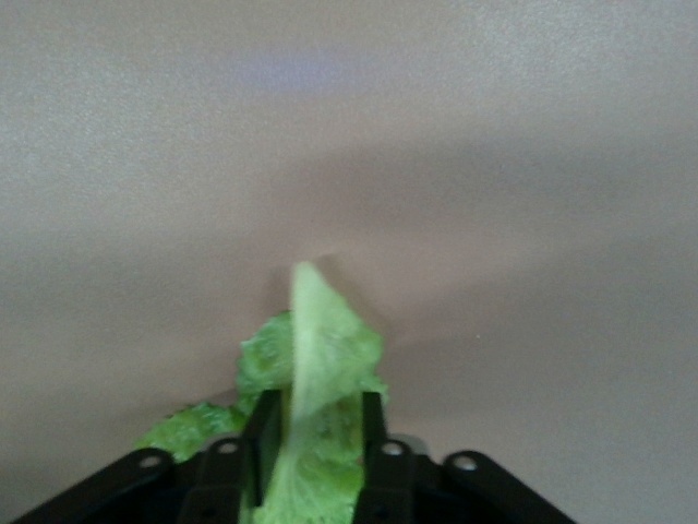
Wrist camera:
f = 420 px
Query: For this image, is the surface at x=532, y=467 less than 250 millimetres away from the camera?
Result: yes
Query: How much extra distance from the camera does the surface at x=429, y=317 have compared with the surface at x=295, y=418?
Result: 23 millimetres
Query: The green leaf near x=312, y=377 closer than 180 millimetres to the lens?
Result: yes
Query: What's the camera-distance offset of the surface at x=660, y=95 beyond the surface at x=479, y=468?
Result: 47 millimetres
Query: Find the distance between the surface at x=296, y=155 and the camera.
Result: 147 millimetres
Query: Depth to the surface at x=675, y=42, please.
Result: 149 millimetres
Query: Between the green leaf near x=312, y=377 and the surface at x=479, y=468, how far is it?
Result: 62 millimetres
